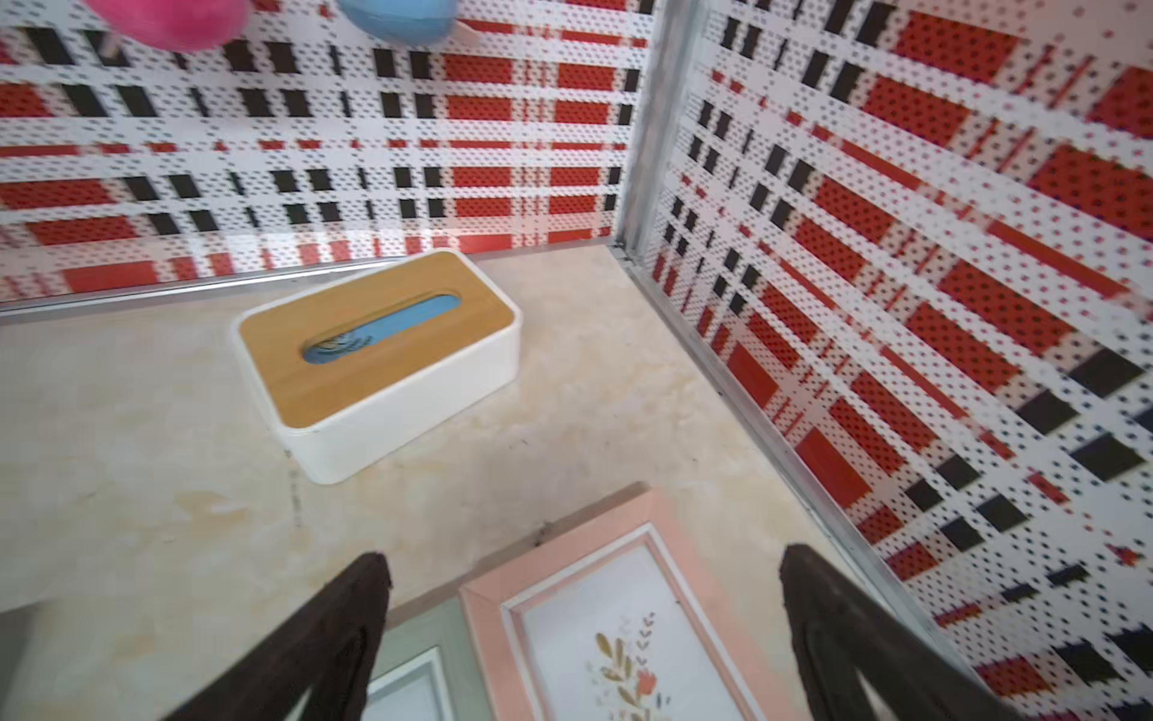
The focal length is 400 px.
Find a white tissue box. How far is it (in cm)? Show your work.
Pixel: (379, 361)
Endpoints: (342, 279), (430, 429)
Apparent size = sqrt((430 - 342)**2 + (429 - 279)**2) = 174 px
Actual size ~ 13.9 cm
Depth = focal length * actual size / apparent size = 400 * 13.9 / 174 = 32.0 cm
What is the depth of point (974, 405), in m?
0.287
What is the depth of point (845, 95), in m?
0.320
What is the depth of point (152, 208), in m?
0.377
